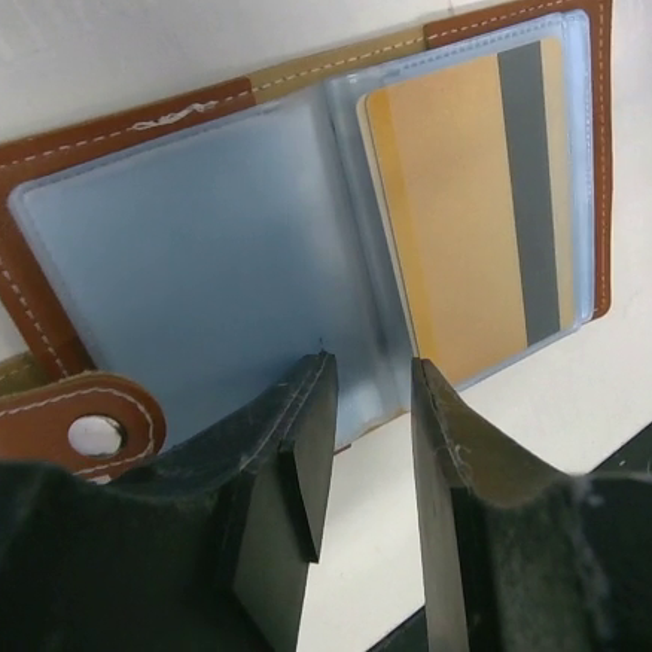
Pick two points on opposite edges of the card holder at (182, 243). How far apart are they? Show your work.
Physical size ≈ 15.9 cm
Opposite edges: (23, 334), (608, 172)
Size in pixels = √((608 − 23)² + (334 − 172)²) = 607 px
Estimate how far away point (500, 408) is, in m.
0.201
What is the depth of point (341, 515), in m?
0.181
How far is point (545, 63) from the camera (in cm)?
14.4
